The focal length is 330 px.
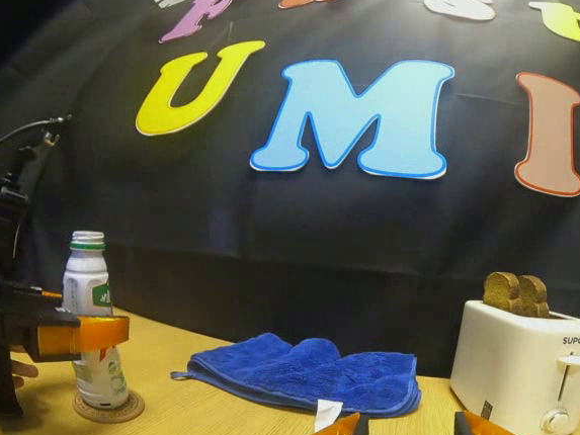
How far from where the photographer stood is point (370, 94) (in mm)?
576

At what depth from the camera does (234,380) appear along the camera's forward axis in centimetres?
36.2

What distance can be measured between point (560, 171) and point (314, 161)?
0.459 metres

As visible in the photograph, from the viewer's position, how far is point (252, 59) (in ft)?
2.311

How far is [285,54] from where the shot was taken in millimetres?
685

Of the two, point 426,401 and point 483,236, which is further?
point 483,236

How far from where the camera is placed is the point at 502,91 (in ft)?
1.663

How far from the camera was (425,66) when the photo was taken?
568mm

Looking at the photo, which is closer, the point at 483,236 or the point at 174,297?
the point at 483,236

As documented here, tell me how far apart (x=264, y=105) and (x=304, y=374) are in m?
0.563

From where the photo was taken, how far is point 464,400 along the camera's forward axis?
0.306m

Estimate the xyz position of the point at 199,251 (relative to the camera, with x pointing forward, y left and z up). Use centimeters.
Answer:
(63.1, 18.4, -6.7)

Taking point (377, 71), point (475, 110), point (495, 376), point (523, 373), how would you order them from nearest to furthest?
1. point (523, 373)
2. point (495, 376)
3. point (475, 110)
4. point (377, 71)

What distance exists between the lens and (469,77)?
53.6cm

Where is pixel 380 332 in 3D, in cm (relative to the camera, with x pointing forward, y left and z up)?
(49.2, -14.6, -21.9)

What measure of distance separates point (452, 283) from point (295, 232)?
0.947 feet

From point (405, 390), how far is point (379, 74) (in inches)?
25.42
